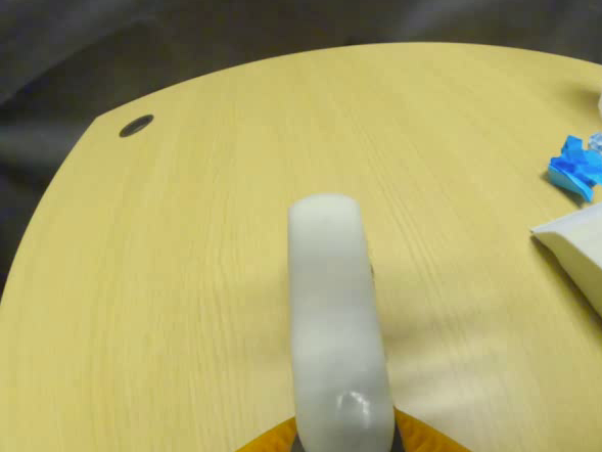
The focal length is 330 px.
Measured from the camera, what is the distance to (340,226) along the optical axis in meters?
0.14

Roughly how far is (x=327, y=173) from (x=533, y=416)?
9.20 inches

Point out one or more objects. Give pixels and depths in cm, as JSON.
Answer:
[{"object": "blue paper", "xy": [584, 165], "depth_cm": 18.3}, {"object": "wooden desktop", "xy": [180, 234], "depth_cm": 23.8}, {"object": "small white broom", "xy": [334, 326], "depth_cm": 11.2}]

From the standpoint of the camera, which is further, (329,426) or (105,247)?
(105,247)

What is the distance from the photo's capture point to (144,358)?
177 mm

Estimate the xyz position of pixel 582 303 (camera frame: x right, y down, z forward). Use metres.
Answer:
(0.175, 0.049, 0.141)

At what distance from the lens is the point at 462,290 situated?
167mm

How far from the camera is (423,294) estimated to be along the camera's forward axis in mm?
171

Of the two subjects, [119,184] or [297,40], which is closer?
[119,184]

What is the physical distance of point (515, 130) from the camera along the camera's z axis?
0.838 feet

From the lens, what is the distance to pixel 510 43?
442 millimetres

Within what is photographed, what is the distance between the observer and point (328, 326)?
112 mm

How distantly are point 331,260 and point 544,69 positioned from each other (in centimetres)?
55.5

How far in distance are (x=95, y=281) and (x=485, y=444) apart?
30.0 cm

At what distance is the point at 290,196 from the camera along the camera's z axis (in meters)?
0.24

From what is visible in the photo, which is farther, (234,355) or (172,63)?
(172,63)

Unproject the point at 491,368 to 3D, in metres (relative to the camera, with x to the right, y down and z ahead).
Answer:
(0.099, 0.084, 0.133)

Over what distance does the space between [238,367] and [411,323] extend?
3.97 inches
